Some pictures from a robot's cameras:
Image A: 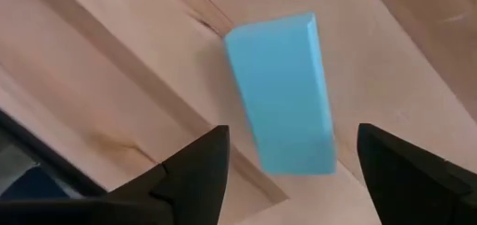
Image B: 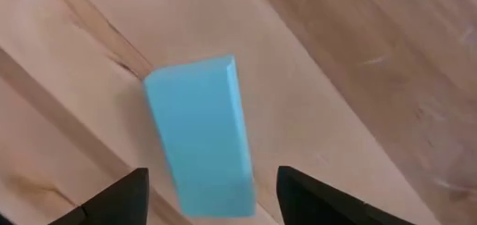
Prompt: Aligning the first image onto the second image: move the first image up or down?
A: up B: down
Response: B: down

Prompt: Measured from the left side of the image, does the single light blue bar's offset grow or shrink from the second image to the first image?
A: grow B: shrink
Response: A: grow

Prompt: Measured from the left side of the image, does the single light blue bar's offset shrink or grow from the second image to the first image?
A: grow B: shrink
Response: A: grow

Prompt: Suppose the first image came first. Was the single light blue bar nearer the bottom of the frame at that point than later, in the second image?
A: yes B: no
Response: B: no

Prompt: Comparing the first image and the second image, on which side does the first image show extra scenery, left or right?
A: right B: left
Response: B: left

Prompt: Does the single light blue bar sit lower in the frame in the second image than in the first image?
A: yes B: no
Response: A: yes

